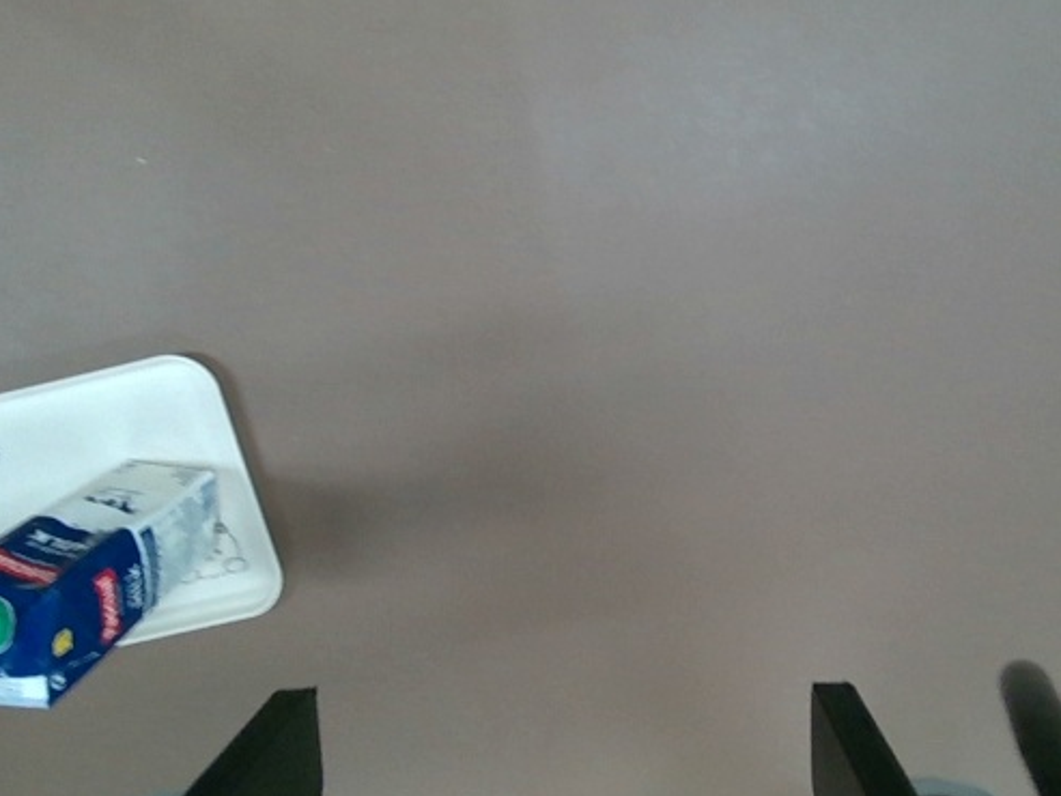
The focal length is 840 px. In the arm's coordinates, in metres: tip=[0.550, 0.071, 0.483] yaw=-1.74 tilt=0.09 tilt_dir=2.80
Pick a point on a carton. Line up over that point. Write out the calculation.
Carton: pixel (61, 586)
Where the gripper would land: (609, 341)
Offset right in the image ~ -0.317 m
Offset up in the image ~ -0.113 m
Image right, in the arm's axes = (cos(yaw), sin(yaw)) = (cos(-1.74), sin(-1.74)) = (-0.168, -0.986)
Image up, in the arm's axes = (-sin(yaw), cos(yaw)) = (0.986, -0.168)
Move = offset right * image right + offset up * image up = -0.317 * (-0.168, -0.986) + (-0.113) * (0.986, -0.168) = (-0.058, 0.332) m
Target = tip + move = (0.550, 0.071) + (-0.058, 0.332) = (0.492, 0.403) m
Length of the move = sqrt((-0.058)**2 + 0.332**2) = 0.337 m
Lined up before the move (within 0.02 m)? 0.337 >= 0.02, so no
